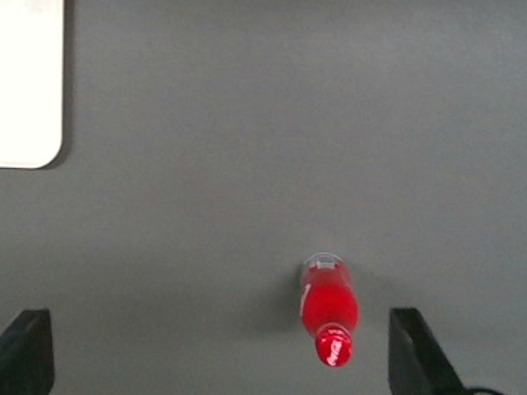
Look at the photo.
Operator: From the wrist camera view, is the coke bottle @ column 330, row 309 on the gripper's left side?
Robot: No.
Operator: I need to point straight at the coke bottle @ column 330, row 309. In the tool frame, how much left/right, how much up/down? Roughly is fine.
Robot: Right by 8 centimetres, then down by 15 centimetres.
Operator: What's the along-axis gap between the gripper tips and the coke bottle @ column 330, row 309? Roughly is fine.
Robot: Roughly 32 centimetres.
